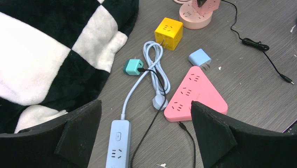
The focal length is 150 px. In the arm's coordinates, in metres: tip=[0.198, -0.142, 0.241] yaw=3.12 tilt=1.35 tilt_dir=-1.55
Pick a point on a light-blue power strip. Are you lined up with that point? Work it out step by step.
Light-blue power strip: at (117, 145)
Where the gripper would land if lowered straight down: (164, 136)
Gap right in the image ≈ -0.103 m
Gap up in the image ≈ -0.019 m
Image right, in the arm's axes = (cos(yaw), sin(yaw)) = (cos(3.12), sin(3.12)) = (-1.000, 0.022)
Image up, in the arm's axes = (-sin(yaw), cos(yaw)) = (-0.022, -1.000)
Move = gap right × image right + gap up × image up = -0.103 × (-1.000, 0.022) + (-0.019) × (-0.022, -1.000) = (0.103, 0.017) m
Goal = tip + move = (0.198, -0.142) + (0.103, 0.017) = (0.301, -0.125) m
Distance to move = √(0.103² + 0.017²) = 0.104 m
Lined up (within 0.02 m)? 0.104 ≥ 0.02, so no
